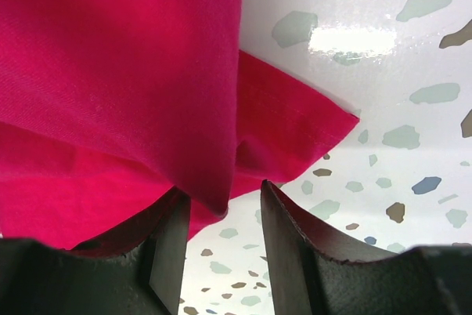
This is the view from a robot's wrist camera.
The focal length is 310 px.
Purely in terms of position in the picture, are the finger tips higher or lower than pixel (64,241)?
higher
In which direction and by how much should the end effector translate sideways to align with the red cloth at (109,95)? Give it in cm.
left 3.9cm
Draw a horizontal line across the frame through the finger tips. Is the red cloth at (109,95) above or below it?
above
